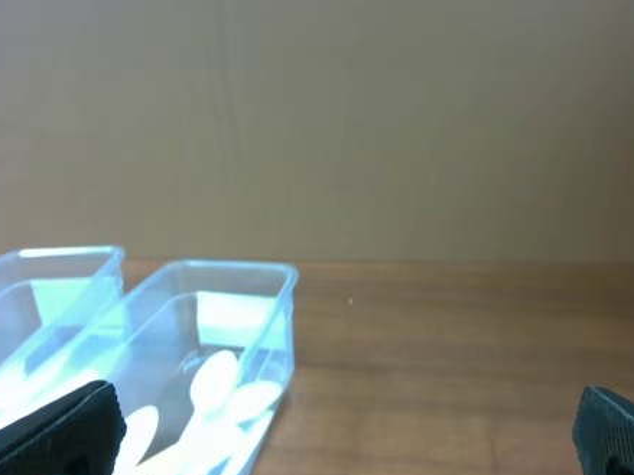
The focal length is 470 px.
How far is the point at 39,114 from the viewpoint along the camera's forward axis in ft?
2.12

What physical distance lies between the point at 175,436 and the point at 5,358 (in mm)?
228

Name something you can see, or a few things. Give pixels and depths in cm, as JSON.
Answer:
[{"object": "beige wall", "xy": [467, 107], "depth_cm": 54.6}]

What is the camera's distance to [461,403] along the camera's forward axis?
0.39 metres

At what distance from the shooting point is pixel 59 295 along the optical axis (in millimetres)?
518

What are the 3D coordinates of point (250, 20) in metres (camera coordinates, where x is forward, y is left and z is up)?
(0.546, 0.076, 0.252)

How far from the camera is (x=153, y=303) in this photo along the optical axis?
1.407 feet

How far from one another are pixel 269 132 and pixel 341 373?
31.9cm

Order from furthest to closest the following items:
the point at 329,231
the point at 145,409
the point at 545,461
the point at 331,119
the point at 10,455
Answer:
the point at 329,231
the point at 331,119
the point at 145,409
the point at 545,461
the point at 10,455

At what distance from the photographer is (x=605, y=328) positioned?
18.34 inches

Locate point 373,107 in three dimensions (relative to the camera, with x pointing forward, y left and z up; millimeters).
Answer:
(565, -69, 158)

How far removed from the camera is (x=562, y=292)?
0.54 metres

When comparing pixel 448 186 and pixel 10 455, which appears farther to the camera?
pixel 448 186

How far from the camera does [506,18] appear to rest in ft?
1.63

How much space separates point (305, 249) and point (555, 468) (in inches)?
16.49

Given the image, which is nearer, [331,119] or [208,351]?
[208,351]

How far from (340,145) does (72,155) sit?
371 mm

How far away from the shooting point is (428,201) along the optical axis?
60.5cm
